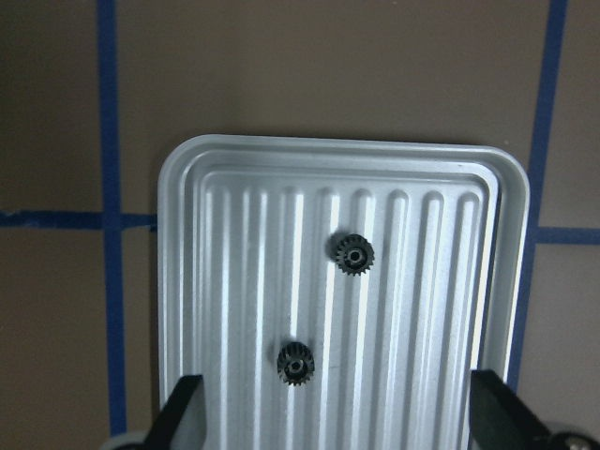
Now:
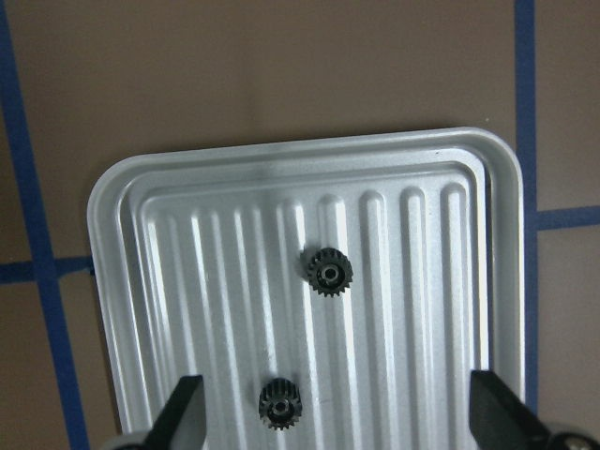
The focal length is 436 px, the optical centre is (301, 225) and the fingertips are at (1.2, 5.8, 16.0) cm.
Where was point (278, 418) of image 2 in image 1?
[293, 375]
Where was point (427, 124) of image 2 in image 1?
[455, 139]
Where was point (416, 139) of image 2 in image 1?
[445, 151]
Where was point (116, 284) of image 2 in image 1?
[172, 242]
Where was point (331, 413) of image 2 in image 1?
[337, 379]
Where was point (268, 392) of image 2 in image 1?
[287, 351]
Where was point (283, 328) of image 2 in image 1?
[307, 299]
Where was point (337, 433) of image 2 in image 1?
[340, 397]
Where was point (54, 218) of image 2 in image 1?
[127, 179]
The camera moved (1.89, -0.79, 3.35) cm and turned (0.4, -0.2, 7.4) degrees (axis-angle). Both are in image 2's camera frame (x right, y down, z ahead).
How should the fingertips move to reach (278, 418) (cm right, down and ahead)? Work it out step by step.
Same point in image 1: (293, 375)
Lens distortion: small
With the camera's turn undone = (293, 375) rotated by (-0.4, 0.2, -7.4) degrees = (314, 378)
Shift in y = 378 - 418 = -40 px
Pixels from centre = 378 - 225 = 153 px
Depth = (focal length * move down - pixels from centre * move ahead) / shift = (436 * (-0.79) - 153 * 3.35) / (-40) = (-344.44 - 512.55) / (-40) = -856.99 / (-40) = 21.4 cm
Right of the camera = (x - centre x) * depth / focal length = (278 - 301) * 21.4 / 436 = -1.1 cm
Down from the camera = (y - centre y) * depth / focal length = (418 - 225) * 21.4 / 436 = 9.5 cm
Offset = (right, down, depth) - fingertips = (-1.1, 9.5, 21.4) - (1.2, 5.8, 16.0) = (-2.3, 3.7, 5.4) cm
If I closed now, would that point be between the fingertips? no
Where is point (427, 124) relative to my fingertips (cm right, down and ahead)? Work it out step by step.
Same point in image 1: (455, 139)
Lens distortion: small
With the camera's turn undone = (455, 139) rotated by (-0.4, 0.2, -7.4) degrees = (444, 123)
Shift in x = 444 - 427 = 17 px
Pixels from centre = 444 - 301 = 143 px
Depth = (focal length * move right - pixels from centre * move ahead) / shift = (436 * 1.89 - 143 * 3.35) / 17 = (824.04 - 479.05) / 17 = 344.99 / 17 = 20.3 cm
Right of the camera = (x - centre x) * depth / focal length = (427 - 301) * 20.3 / 436 = 5.9 cm
Down from the camera = (y - centre y) * depth / focal length = (124 - 225) * 20.3 / 436 = -4.7 cm
Offset = (right, down, depth) - fingertips = (5.9, -4.7, 20.3) - (1.2, 5.8, 16.0) = (4.7, -10.5, 4.3) cm
If I closed now, would that point be between the fingertips? no
